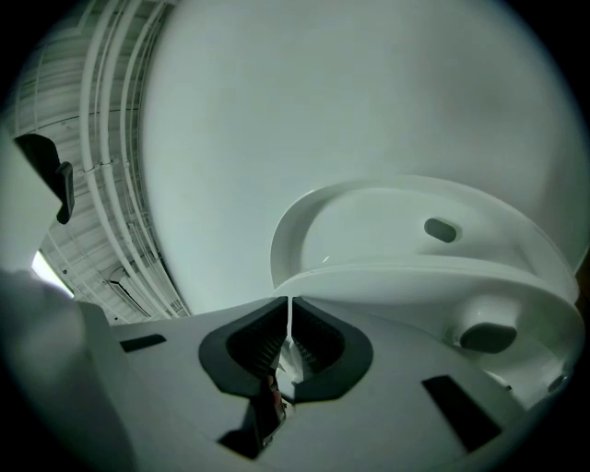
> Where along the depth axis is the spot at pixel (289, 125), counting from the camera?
Maybe 15.3 centimetres.
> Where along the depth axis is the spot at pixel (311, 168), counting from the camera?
Maybe 15.5 centimetres.
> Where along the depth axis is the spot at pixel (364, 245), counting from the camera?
Maybe 14.7 centimetres.
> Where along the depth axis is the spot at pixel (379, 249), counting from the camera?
Maybe 14.1 centimetres.
